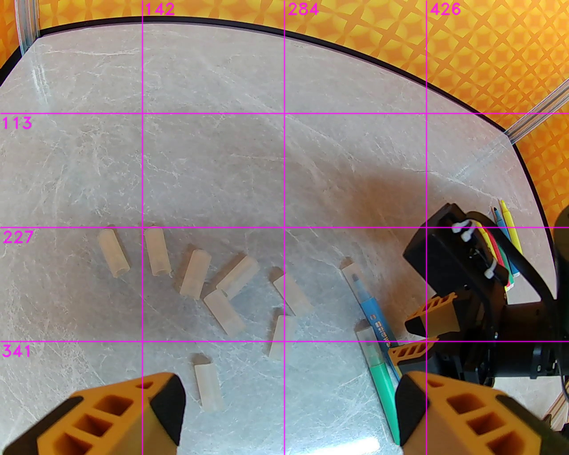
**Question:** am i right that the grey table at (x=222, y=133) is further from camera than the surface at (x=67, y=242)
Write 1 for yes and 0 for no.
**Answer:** 1

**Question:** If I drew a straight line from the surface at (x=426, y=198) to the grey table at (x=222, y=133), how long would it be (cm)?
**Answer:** 25.9 centimetres

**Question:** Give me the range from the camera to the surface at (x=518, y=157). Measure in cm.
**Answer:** 60.0 centimetres

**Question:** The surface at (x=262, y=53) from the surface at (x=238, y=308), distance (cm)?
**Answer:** 33.8 centimetres

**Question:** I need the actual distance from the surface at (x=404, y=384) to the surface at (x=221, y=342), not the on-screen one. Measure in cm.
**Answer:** 15.9 centimetres

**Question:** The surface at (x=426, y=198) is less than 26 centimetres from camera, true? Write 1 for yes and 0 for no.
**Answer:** 0

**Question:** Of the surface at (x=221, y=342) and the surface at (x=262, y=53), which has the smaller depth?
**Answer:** the surface at (x=221, y=342)

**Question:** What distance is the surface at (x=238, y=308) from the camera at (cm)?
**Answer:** 22.8 centimetres

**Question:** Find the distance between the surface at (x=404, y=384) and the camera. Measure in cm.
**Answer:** 8.4 centimetres

